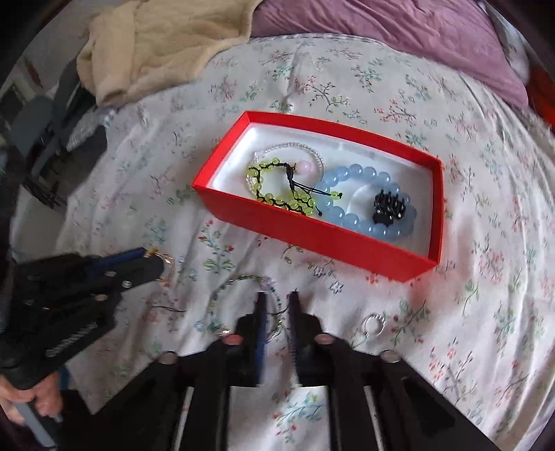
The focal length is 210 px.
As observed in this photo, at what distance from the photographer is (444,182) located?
0.17 meters

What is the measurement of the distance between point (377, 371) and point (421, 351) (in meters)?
0.10

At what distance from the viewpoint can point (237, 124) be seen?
16.7cm

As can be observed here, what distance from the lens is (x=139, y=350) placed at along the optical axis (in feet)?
0.51

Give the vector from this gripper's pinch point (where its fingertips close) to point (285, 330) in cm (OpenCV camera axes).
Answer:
(0.4, 2.9, 2.3)

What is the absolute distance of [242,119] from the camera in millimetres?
170

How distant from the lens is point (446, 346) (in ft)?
0.39

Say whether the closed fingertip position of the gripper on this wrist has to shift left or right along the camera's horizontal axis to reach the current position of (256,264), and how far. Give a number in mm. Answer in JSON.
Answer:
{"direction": "left", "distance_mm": 20}

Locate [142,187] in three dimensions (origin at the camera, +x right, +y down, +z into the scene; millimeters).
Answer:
(-180, -76, 235)

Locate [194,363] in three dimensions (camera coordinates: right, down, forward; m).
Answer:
(-0.032, 0.045, 0.068)

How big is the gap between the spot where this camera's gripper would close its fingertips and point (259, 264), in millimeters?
54

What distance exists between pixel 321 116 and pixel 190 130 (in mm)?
180

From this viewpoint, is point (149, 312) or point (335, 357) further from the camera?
point (149, 312)

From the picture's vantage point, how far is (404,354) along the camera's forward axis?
0.13 m

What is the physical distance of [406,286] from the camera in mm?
151

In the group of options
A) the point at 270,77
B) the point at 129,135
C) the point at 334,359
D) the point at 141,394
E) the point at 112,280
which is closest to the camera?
the point at 141,394

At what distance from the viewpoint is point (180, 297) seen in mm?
172

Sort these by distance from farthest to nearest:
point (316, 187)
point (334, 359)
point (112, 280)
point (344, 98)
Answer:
point (344, 98) > point (316, 187) > point (112, 280) > point (334, 359)

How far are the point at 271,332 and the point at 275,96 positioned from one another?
0.30m

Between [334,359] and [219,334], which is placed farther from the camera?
[219,334]

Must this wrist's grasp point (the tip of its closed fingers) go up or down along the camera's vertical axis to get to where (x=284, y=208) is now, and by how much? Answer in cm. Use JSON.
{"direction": "up", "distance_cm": 5.9}

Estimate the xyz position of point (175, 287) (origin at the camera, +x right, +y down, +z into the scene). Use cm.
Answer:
(-9.3, 3.9, 17.6)

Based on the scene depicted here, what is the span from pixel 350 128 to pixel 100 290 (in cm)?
20.6

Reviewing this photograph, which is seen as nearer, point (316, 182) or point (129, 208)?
point (316, 182)

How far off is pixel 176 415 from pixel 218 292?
0.418 feet

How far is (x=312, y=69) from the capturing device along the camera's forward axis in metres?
0.24

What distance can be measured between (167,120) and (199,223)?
10.64 inches
